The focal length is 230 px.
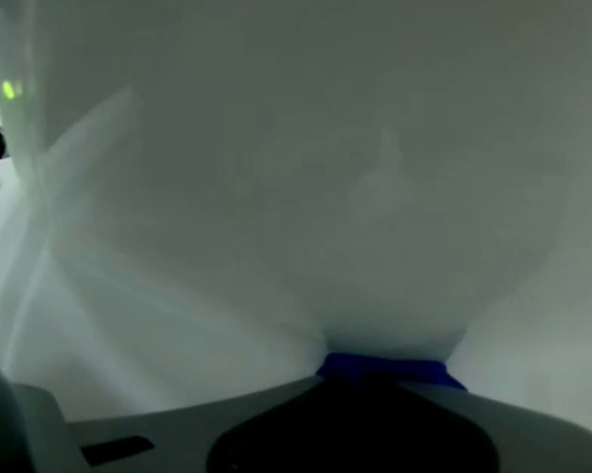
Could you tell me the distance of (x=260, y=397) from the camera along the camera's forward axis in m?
0.074

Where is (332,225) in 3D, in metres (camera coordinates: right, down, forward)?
(0.012, -0.004, 0.074)

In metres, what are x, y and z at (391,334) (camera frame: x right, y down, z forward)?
(0.037, 0.039, 0.079)

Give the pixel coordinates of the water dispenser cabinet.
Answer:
(380, 113)

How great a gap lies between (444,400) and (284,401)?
0.059m

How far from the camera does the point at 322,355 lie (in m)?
0.098

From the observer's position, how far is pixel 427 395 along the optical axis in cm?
6.2

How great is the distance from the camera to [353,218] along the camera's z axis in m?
0.071

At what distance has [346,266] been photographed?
0.076 m

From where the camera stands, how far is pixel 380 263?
0.073 meters

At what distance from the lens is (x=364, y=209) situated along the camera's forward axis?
0.229 ft

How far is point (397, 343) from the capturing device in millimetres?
90

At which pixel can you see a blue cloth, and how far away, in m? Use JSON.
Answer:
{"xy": [380, 371], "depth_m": 0.093}

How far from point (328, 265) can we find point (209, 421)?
6.4 centimetres
